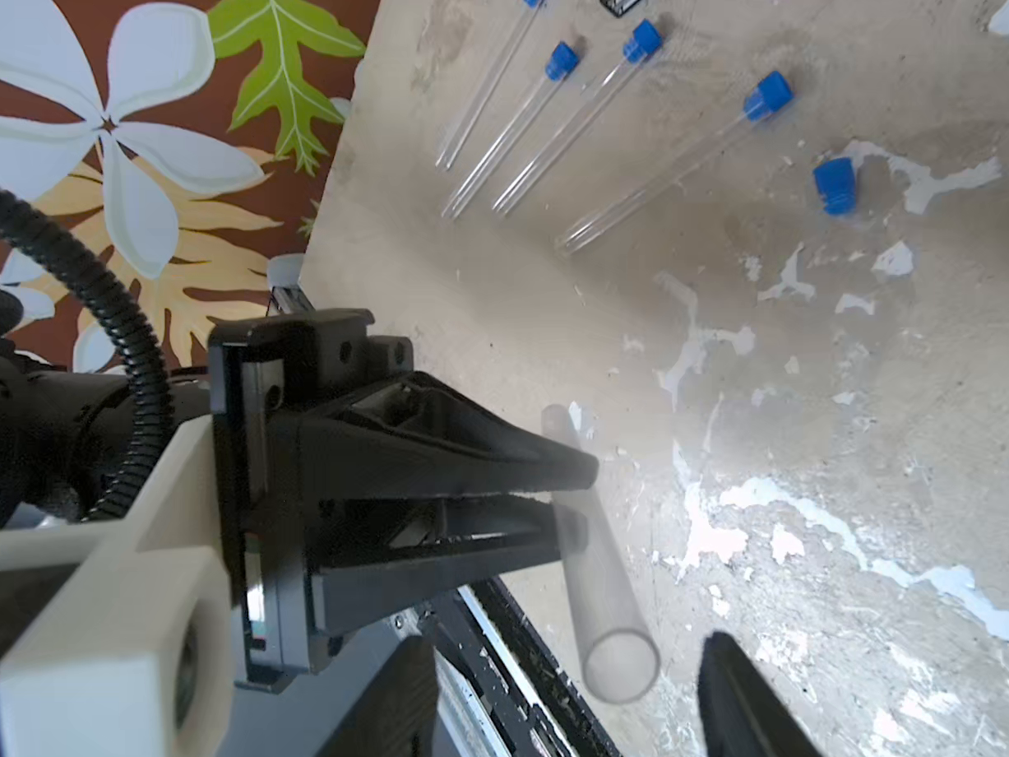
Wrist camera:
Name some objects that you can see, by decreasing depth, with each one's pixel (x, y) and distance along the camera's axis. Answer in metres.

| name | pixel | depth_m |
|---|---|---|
| blue cap | [562, 60] | 0.368 |
| blue cap | [645, 39] | 0.322 |
| blue cap | [774, 92] | 0.267 |
| blue cap | [835, 178] | 0.244 |

